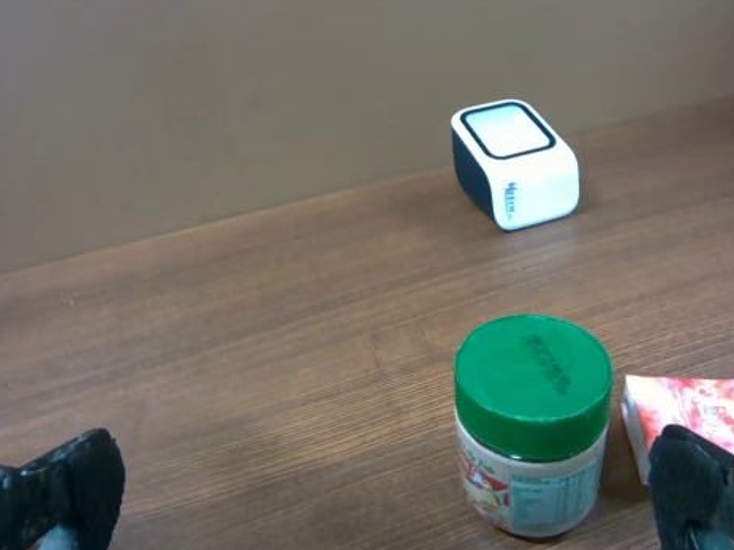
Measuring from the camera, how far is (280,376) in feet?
1.172

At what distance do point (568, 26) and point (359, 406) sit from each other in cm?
51.7

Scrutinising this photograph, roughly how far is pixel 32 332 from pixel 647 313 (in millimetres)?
503

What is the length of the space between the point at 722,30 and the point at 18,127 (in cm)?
82.2

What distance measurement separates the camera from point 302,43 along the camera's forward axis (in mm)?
532

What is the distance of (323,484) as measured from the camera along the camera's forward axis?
278 mm

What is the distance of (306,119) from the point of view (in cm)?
56.9

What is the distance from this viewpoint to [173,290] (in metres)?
0.483

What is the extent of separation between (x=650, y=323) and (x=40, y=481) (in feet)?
1.168

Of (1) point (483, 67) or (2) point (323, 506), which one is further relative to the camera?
(1) point (483, 67)

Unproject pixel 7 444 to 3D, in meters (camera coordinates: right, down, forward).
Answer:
(-0.237, 0.112, 0.346)

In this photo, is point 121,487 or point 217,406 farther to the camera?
point 217,406

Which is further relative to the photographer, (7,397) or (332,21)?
(332,21)

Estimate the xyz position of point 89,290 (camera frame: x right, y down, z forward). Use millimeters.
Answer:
(-270, 15, 510)

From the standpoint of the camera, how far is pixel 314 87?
1.823 ft

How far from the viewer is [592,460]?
0.674 feet

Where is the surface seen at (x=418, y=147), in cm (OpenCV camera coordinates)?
(6.2, -15.3, 61.6)

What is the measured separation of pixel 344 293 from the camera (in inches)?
17.06

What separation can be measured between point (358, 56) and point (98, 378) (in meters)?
0.399

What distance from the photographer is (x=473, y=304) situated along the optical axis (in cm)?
39.0

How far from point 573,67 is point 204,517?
610 millimetres

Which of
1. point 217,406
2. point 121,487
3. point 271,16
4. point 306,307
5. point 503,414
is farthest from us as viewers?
point 271,16

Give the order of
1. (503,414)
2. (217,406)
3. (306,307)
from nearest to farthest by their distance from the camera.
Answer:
(503,414) → (217,406) → (306,307)
